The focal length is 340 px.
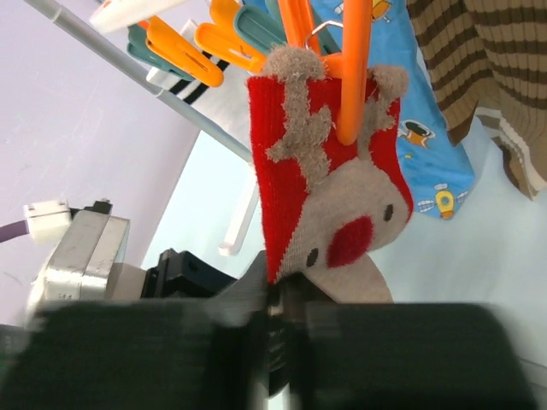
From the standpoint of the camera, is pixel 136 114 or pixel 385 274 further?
pixel 136 114

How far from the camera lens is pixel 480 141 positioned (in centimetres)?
42.7

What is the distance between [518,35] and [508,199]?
25.7 centimetres

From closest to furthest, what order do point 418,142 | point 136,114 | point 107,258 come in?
point 107,258
point 418,142
point 136,114

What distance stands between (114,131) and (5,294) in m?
0.41

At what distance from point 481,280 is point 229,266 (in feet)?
1.34

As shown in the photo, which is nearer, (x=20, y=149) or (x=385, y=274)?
(x=385, y=274)

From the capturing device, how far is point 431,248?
1.397 ft

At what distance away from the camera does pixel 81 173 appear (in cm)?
73.7

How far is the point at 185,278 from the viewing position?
0.625ft

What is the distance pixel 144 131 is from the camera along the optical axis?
818mm

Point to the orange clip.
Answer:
[349, 77]

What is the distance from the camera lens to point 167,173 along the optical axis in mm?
888

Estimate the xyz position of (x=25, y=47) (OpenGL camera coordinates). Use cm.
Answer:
(-47.3, 29.9, -62.1)

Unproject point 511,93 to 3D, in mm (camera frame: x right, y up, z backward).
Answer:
(176, 85, -249)

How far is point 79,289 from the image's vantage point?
16.1cm

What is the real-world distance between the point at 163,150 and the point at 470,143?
2.302 feet

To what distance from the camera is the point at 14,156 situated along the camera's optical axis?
2.119 ft
